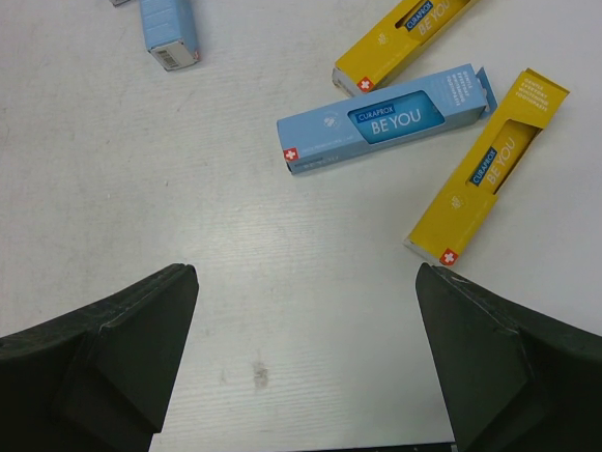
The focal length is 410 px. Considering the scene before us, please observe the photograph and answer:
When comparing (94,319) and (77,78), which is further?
(77,78)

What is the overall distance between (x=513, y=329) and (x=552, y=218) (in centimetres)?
27.6

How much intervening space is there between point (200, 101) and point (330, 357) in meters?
0.246

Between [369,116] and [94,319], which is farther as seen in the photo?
[369,116]

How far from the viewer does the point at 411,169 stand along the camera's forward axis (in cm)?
33.2

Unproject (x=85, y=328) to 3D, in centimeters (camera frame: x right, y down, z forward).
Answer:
(-4.5, 2.2, 8.6)

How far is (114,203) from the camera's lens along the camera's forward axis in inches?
14.12

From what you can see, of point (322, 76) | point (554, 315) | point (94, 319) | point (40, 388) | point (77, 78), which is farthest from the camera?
point (77, 78)

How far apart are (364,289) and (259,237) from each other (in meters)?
0.095

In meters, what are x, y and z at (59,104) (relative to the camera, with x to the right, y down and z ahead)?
(-0.228, -0.115, 0.382)

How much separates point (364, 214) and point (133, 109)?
9.08 inches

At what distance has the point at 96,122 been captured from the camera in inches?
14.71

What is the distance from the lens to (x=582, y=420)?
0.202 feet

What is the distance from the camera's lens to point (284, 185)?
13.51 inches

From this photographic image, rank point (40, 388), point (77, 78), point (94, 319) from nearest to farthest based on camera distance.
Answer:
point (40, 388) → point (94, 319) → point (77, 78)

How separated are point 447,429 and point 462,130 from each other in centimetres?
23.2

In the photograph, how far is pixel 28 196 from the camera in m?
0.370

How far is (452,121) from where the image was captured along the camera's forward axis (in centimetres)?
31.5

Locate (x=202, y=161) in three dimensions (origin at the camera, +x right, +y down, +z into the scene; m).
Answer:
(-0.086, -0.056, 0.355)

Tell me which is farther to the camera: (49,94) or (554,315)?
(49,94)

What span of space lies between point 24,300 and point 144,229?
0.122 metres

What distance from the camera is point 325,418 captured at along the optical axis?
0.311 metres

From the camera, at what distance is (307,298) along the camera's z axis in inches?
12.85
